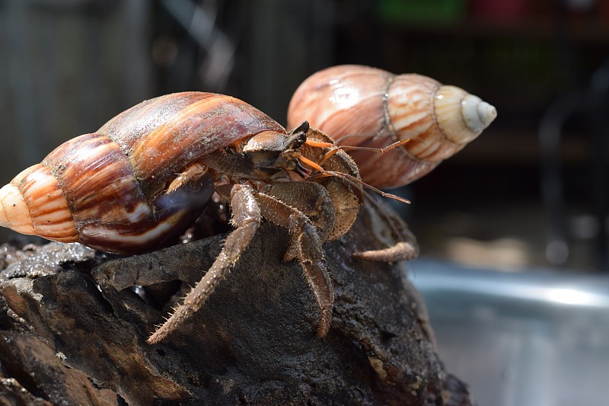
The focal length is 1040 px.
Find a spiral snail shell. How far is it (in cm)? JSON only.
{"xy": [391, 118], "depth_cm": 30.7}
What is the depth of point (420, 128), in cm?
30.7
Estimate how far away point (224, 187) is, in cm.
27.4
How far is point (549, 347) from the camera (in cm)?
38.4
